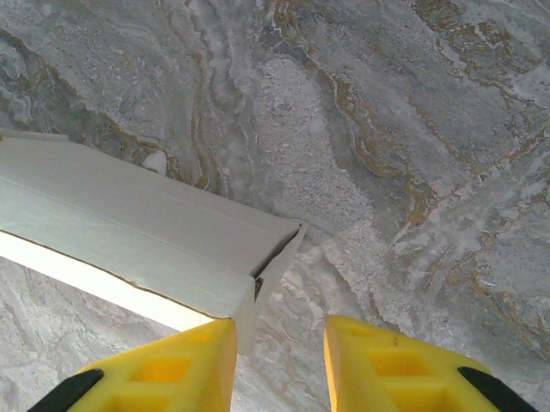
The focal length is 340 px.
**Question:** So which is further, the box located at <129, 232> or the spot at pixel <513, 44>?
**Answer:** the spot at pixel <513, 44>

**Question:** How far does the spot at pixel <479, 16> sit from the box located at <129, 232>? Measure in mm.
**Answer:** 279 mm

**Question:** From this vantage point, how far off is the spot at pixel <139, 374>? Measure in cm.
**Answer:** 6.7 cm

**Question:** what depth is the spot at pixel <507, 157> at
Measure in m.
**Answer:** 0.231 m

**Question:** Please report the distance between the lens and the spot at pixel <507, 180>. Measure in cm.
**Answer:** 22.9 cm

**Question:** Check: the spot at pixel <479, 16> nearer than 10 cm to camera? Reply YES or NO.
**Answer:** NO

